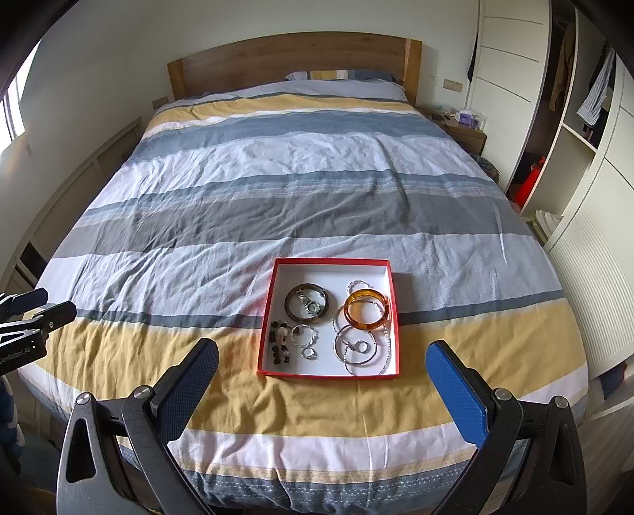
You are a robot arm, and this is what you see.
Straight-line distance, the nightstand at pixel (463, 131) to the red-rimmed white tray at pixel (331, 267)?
166.1 cm.
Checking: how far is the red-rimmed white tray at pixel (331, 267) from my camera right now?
44.6 cm.
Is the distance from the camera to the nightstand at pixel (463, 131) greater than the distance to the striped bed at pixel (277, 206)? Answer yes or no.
Yes.
